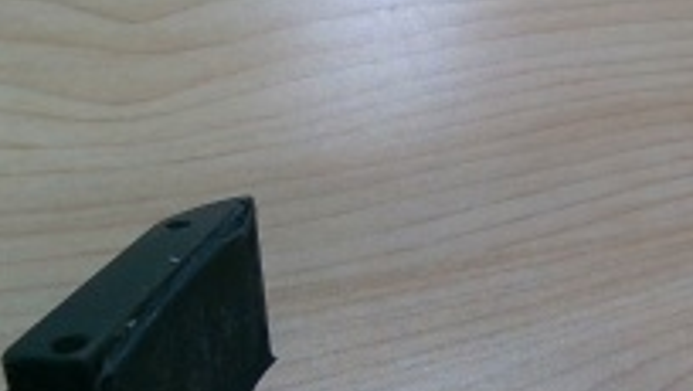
1. What's the straight distance from the spot at (647, 11) over to the spot at (140, 263)? I need it in meters. Leave out the unit.
0.156
2. What's the straight distance from the spot at (450, 96) over to the spot at (107, 215)? I need it in meters. Leave out the unit.
0.072
3. What's the straight distance from the spot at (399, 59) over to the spot at (304, 120)? I need it in meters. Leave out the unit.
0.029
4. Estimate depth: the spot at (161, 35). I need it in meters. Leave out the unit.
0.169
5. Report the depth value at the spot at (647, 11). I need it in meters. Leave out the unit.
0.186
6. Can you tell how far the spot at (107, 215) is from the camera? I need it in meters. Leave out the unit.
0.138
